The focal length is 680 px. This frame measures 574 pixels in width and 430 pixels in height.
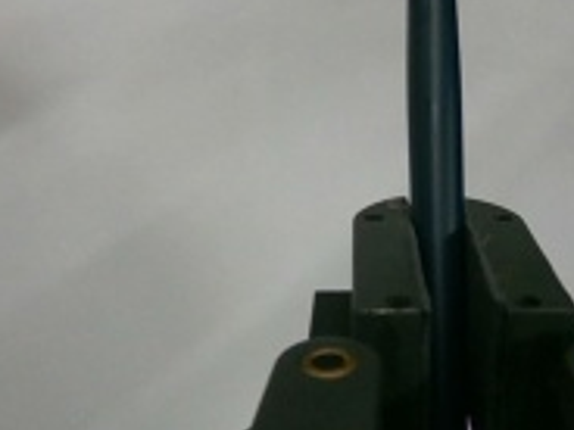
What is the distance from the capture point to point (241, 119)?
0.763 feet

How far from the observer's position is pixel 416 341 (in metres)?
0.072

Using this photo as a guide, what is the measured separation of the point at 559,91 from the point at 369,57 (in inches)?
3.56

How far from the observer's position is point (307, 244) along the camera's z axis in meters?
0.211

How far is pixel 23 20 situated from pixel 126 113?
4.9 centimetres

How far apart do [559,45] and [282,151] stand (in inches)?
6.44

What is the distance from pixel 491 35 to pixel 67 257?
0.207 metres

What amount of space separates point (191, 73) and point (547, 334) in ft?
0.626

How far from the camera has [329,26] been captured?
27.2cm

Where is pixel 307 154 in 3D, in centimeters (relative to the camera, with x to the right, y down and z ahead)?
(0.8, -2.1, 23.2)

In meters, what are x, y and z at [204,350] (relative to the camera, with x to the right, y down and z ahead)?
(-0.021, 0.036, 0.185)

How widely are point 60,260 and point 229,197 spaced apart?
0.052m

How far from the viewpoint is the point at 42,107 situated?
21.6 centimetres

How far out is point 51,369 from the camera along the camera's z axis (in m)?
0.173

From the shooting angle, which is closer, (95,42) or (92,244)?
(92,244)

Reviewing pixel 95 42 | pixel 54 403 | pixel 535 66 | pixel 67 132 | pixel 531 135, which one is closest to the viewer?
pixel 54 403

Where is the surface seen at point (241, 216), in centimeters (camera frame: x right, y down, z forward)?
(-1.3, 0.0, 21.1)

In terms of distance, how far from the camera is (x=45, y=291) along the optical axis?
7.24 inches

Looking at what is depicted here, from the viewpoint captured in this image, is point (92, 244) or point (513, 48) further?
point (513, 48)

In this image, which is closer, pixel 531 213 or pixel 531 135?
pixel 531 213

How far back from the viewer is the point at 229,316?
0.192 metres

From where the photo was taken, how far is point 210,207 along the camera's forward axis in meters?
0.211

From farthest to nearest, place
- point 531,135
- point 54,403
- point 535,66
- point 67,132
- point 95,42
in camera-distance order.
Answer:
point 535,66 > point 531,135 > point 95,42 > point 67,132 > point 54,403
